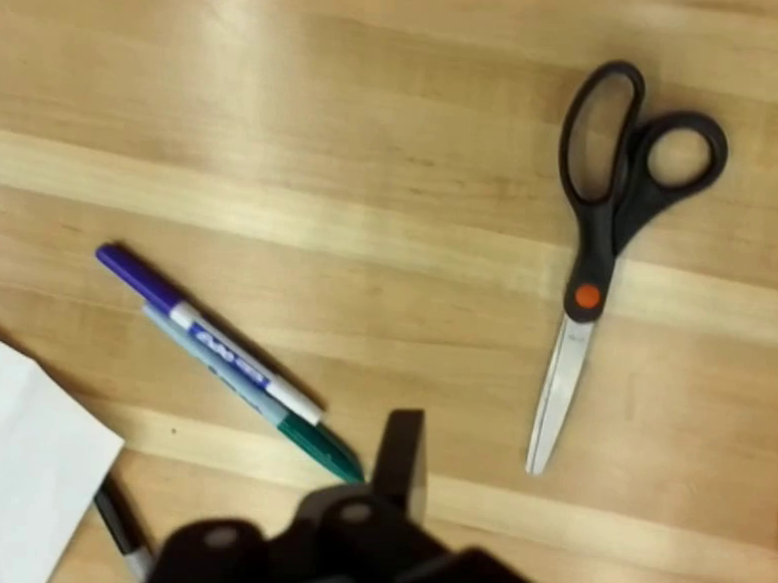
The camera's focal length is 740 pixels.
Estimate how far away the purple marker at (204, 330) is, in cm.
35.9
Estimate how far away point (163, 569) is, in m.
0.10
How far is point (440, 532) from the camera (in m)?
0.40
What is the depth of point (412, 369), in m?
0.37
